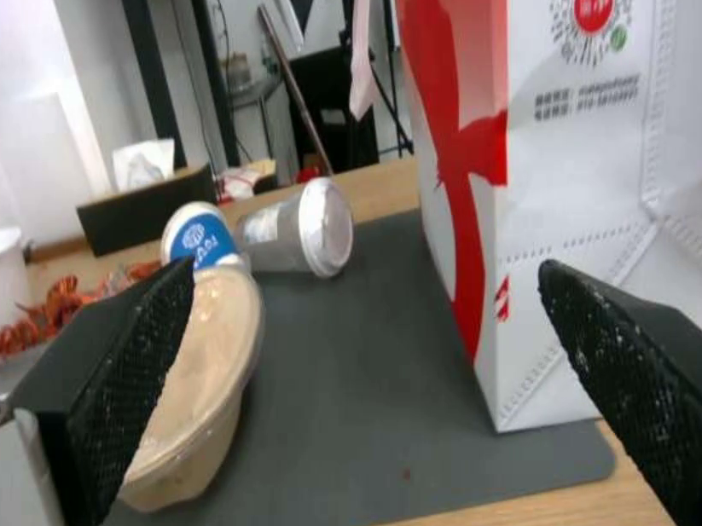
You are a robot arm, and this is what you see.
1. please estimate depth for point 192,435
Looks like 24.3 centimeters.
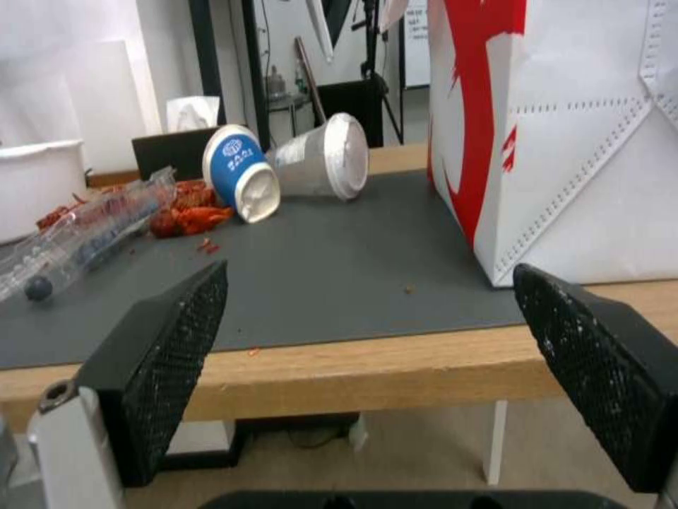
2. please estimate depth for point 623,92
Looks like 20.2 centimeters.
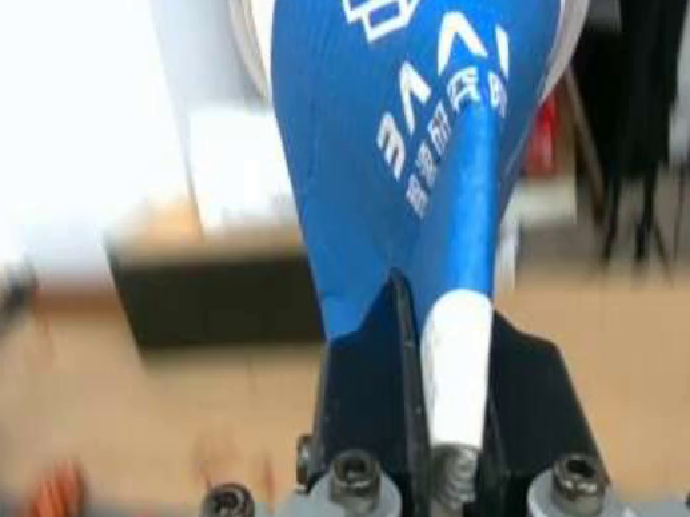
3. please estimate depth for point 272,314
Looks like 43.5 centimeters.
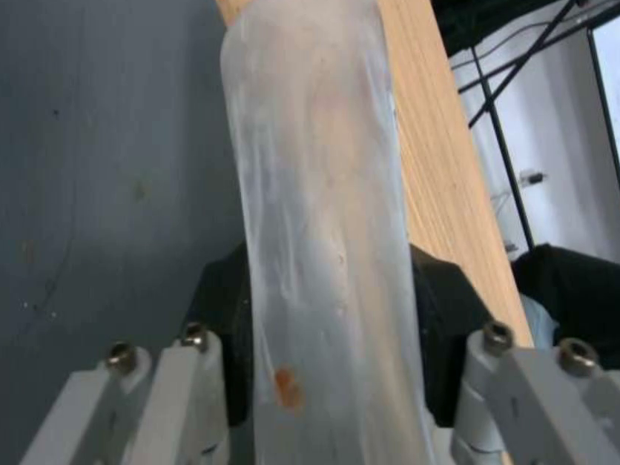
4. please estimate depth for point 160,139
Looks like 11.5 centimeters.
